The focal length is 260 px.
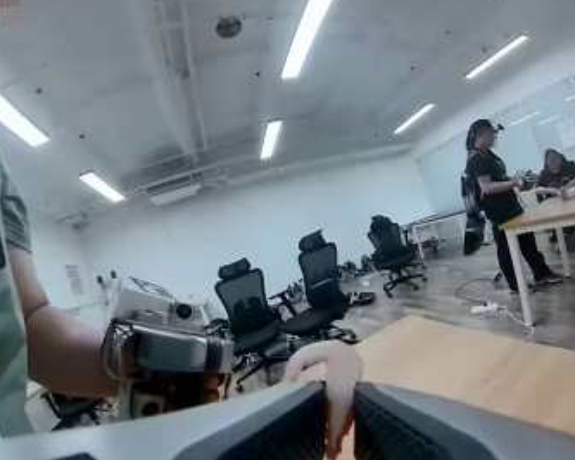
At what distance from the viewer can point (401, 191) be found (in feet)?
19.89

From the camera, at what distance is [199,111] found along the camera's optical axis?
3683 mm

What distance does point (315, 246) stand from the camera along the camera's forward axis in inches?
98.38

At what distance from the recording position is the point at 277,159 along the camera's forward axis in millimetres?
5438

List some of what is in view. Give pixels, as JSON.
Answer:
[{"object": "small pale pink shrimp", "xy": [335, 407]}]

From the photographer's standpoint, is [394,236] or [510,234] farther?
[394,236]

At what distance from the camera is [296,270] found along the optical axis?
544.1 cm

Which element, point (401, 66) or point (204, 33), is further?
point (401, 66)

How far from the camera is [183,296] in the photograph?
5107mm

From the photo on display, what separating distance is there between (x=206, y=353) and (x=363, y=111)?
6565 mm

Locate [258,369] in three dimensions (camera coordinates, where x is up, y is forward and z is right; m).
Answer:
(-1.308, 2.301, -0.319)

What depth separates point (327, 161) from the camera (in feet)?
18.61

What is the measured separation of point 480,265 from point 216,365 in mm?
3825

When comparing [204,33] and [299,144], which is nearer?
[204,33]

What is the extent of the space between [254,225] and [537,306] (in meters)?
4.96

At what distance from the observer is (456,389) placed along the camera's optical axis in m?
0.30

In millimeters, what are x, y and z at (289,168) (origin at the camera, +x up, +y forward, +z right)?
(1286, 5487, 19)

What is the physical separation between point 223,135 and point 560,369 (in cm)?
553.6
